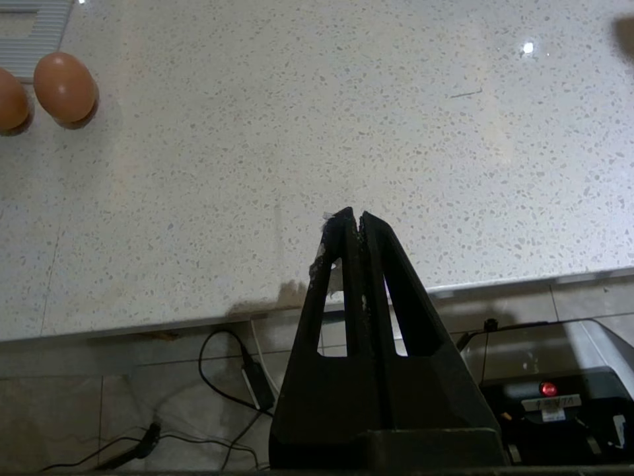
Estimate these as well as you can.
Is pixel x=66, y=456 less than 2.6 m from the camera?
yes
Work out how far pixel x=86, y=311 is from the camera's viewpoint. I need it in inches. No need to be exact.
It's about 13 in away.
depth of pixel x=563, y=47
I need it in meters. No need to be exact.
Maybe 0.35 m.
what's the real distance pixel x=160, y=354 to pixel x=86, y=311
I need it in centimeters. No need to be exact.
Around 99 cm, point to point.
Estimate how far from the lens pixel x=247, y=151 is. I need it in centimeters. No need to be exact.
Close to 35 cm.
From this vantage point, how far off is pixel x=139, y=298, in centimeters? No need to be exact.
Close to 33 cm.
